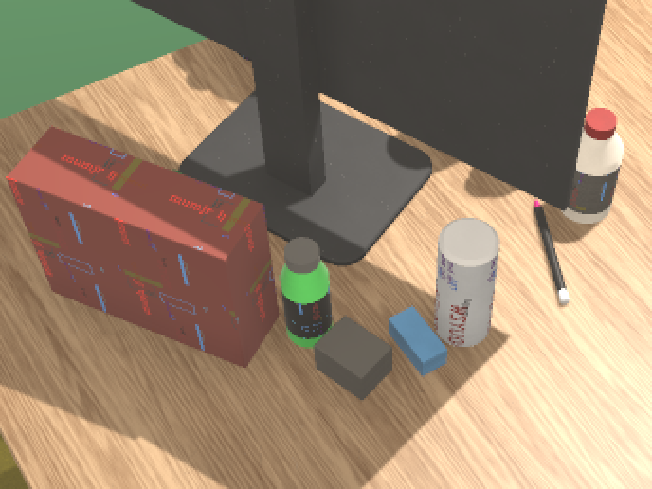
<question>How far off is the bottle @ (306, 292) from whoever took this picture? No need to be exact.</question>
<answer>Roughly 104 cm from the viewpoint.</answer>
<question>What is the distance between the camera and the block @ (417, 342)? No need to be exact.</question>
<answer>108 cm from the camera.</answer>
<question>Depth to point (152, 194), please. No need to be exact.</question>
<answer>It's roughly 102 cm from the lens.</answer>
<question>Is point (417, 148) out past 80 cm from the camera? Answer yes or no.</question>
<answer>yes</answer>
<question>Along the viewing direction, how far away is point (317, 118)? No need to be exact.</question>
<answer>114 cm, roughly.</answer>
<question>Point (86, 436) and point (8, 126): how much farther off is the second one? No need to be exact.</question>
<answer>By about 23 cm.</answer>
